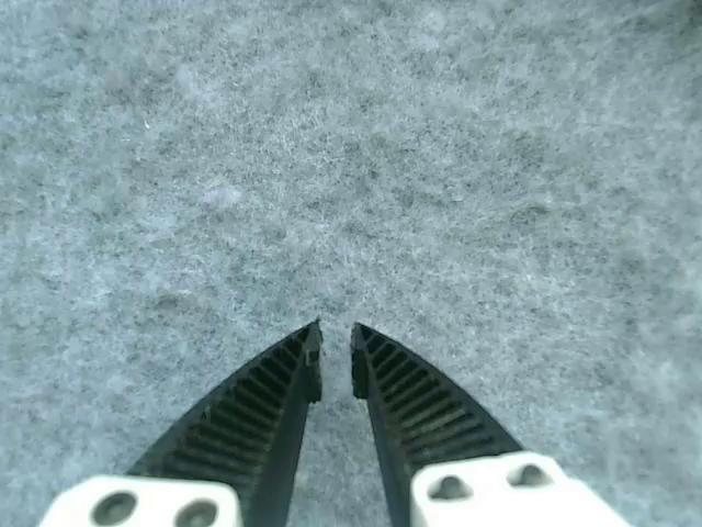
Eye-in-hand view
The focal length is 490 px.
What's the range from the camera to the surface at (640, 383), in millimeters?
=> ~127 mm
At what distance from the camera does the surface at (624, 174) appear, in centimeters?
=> ~13.0 cm
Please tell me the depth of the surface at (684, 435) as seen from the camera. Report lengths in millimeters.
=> ~126 mm
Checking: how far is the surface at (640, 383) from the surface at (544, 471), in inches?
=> ~2.8 in
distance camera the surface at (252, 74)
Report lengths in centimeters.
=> ~13.9 cm
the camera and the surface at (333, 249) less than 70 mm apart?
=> no
